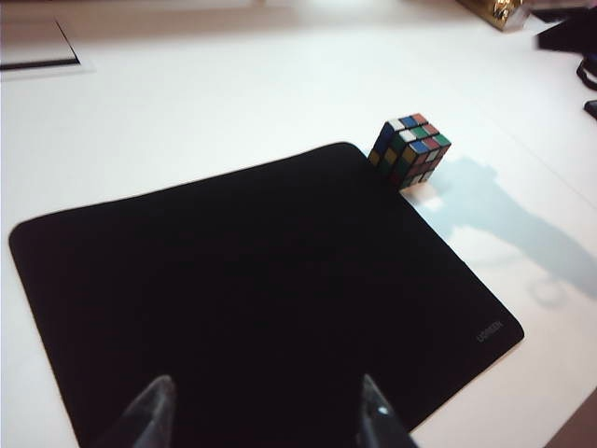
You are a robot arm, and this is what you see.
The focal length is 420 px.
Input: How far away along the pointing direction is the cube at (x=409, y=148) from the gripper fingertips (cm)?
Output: 37.3 centimeters
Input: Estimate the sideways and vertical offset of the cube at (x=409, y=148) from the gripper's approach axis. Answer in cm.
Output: Right 11.5 centimeters, down 6.9 centimeters
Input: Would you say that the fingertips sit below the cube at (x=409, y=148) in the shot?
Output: Yes
